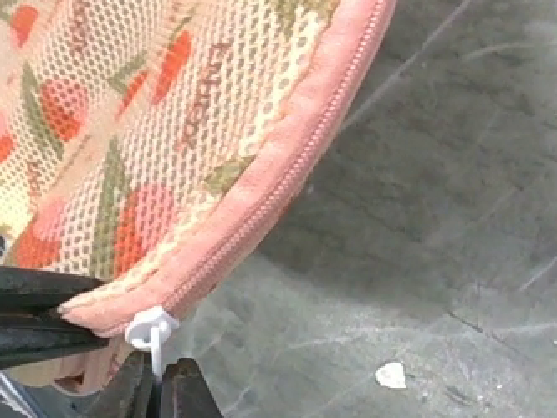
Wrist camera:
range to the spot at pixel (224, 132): 13.9 centimeters
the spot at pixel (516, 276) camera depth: 21.8 centimeters
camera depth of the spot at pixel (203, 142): 14.2 centimeters
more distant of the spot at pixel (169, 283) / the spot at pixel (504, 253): The spot at pixel (504, 253)
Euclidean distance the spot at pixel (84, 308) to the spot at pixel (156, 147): 3.8 centimeters
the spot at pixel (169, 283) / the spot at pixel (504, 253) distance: 12.4 centimeters
